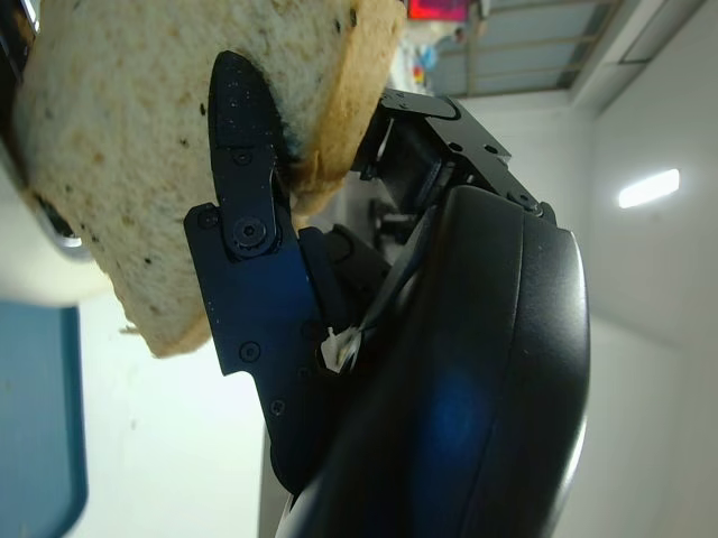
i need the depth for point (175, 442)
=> roughly 42.4 cm
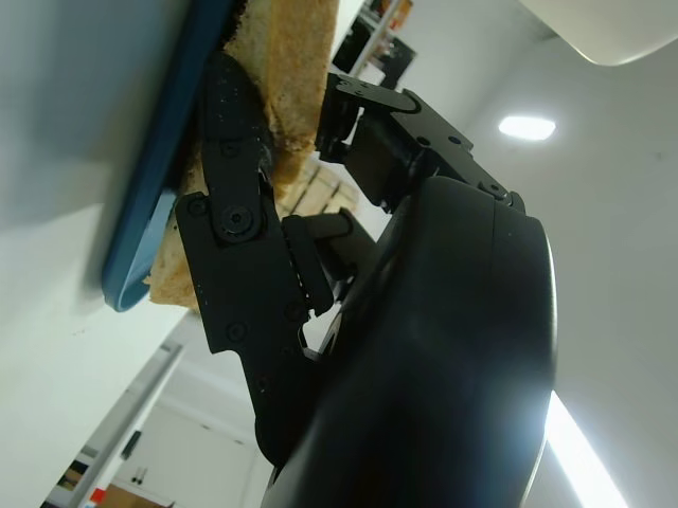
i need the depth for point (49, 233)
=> roughly 9.9 cm
